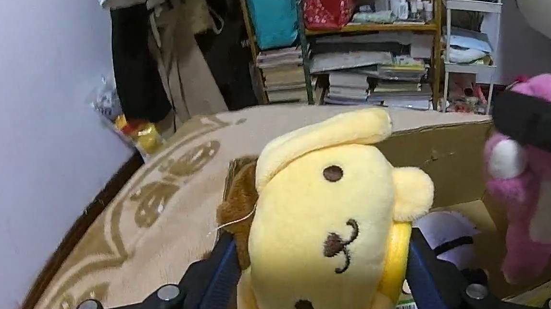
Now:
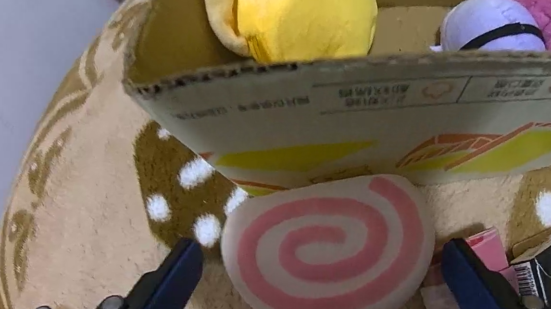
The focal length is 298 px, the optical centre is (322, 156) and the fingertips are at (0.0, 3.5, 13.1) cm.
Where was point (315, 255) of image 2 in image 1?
out of view
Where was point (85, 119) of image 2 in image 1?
[121, 287]
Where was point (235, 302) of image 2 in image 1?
out of view
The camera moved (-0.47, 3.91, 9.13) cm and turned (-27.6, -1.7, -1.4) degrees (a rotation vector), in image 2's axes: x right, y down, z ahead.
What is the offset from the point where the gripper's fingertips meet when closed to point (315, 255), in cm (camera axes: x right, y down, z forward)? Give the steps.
Match in image 1: out of view, so can't triangulate
Depth by eye ≈ 9.5 cm
Right of the camera = (x - centre x) · depth / focal length = (315 - 322) · 9.5 / 298 = -0.2 cm
Down from the camera = (y - centre y) · depth / focal length = (255 - 156) · 9.5 / 298 = 3.2 cm
Offset = (right, down, depth) - fingertips = (-0.2, 3.2, 9.5) - (0.0, 3.5, 13.1) = (-0.2, -0.3, -3.6) cm
Between the fingers? maybe
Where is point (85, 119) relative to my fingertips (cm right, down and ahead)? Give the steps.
Match in image 1: (121, 287)
Lens distortion: too large to triangulate
Depth by eye ≈ 20.1 cm
Right of the camera ≈ -21.0 cm
Down from the camera ≈ -3.3 cm
Offset = (right, down, depth) - fingertips = (-21.0, -3.3, 20.1) - (0.0, 3.5, 13.1) = (-21.0, -6.8, 7.0) cm
Between the fingers? no
